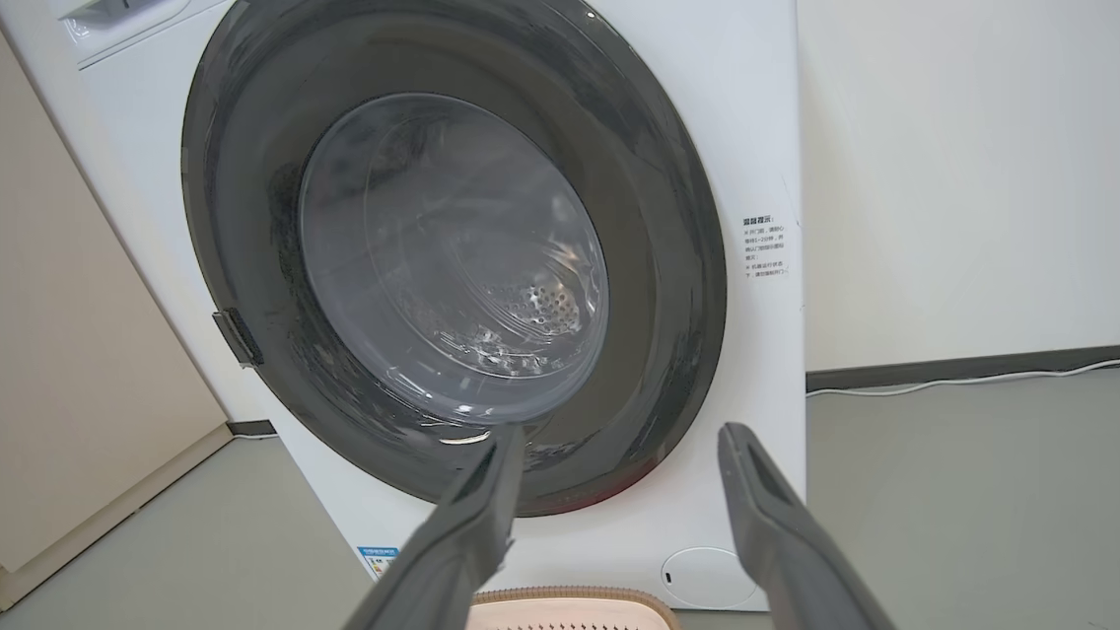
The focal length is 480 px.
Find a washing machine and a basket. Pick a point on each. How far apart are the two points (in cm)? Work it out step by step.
Washing machine: at (467, 185), depth ≈ 39.6 cm
Basket: at (524, 619), depth ≈ 52.4 cm
Gap across the image ≈ 42.9 cm
Depth gap = 52.4 - 39.6 = 12.8 cm
Total distance = √(gap across the image² + depth gap²) = √(42.9² + 12.8²) = 44.8 cm
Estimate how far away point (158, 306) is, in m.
1.03
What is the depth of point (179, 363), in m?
1.06
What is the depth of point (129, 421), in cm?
95.8
